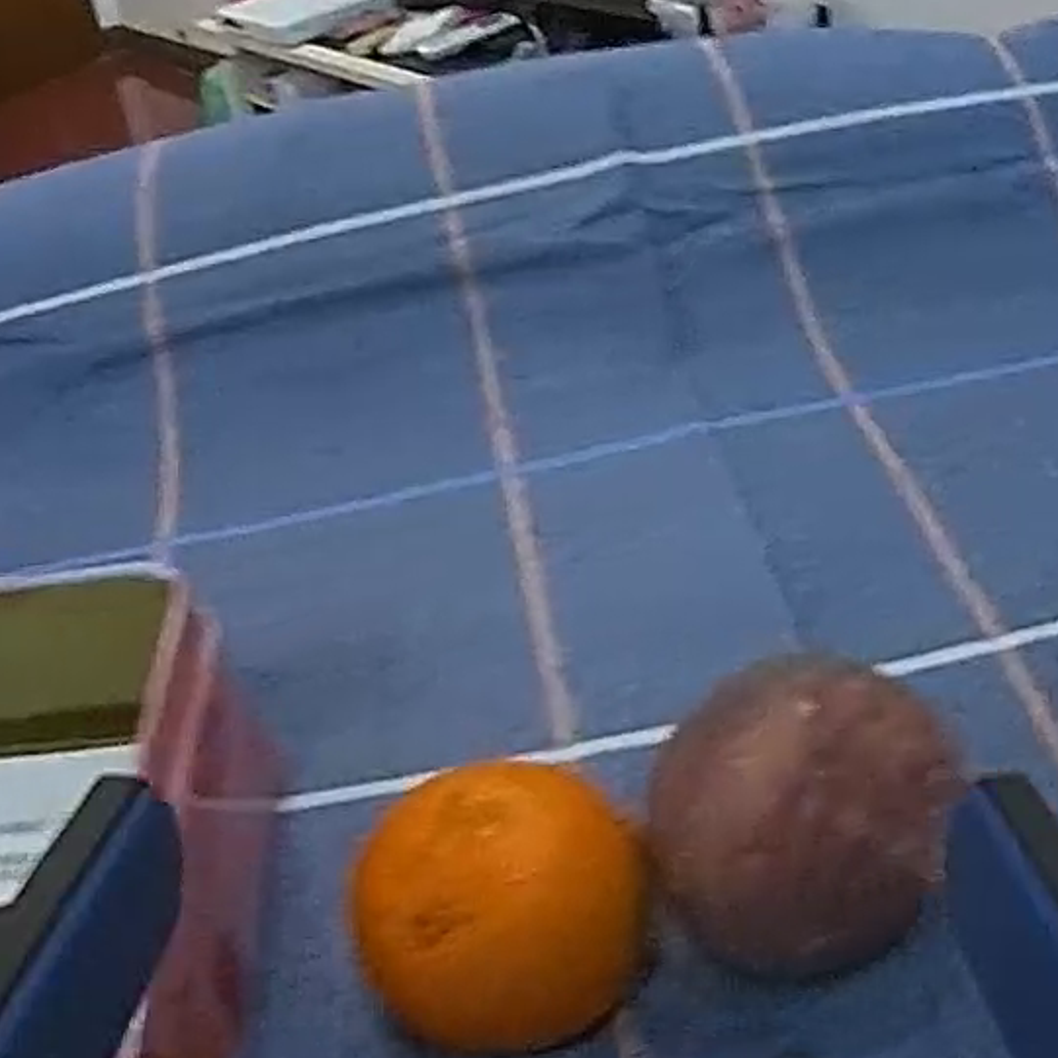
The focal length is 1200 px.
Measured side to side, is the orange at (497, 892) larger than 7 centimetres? Nope
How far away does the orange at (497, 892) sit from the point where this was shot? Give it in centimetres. Roughly 16.0 centimetres
